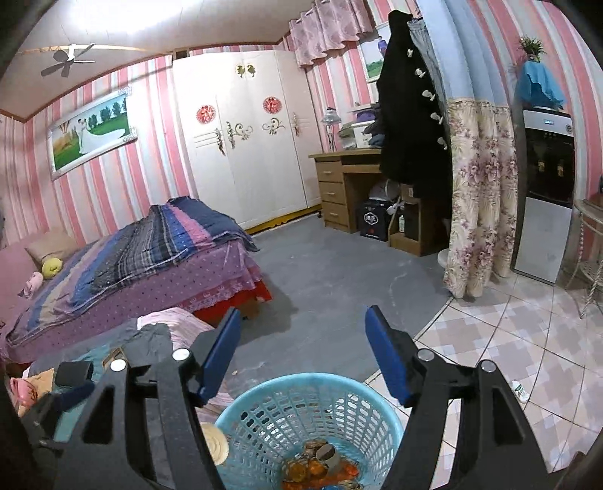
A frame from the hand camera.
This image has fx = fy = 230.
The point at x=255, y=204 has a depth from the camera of 2.46 m.
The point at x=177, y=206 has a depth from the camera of 2.15 m.
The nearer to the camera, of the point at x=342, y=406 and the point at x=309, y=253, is the point at x=342, y=406.
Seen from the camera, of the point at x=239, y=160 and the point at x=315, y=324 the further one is the point at x=239, y=160.
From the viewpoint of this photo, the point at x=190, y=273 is 0.94 m away.
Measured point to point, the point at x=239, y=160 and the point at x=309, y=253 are 1.26 m apart.
